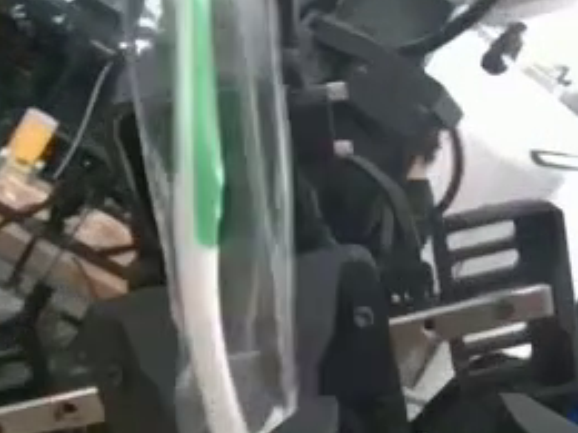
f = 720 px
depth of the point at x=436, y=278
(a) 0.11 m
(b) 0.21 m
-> (b)
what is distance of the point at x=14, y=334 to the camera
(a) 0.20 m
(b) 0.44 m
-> (a)
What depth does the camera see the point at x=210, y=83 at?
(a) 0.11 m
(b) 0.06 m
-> (a)
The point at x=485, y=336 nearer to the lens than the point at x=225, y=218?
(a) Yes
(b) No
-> (b)
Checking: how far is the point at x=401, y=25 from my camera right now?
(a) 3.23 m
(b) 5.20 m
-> (b)
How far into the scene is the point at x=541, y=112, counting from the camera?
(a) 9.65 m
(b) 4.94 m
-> (b)
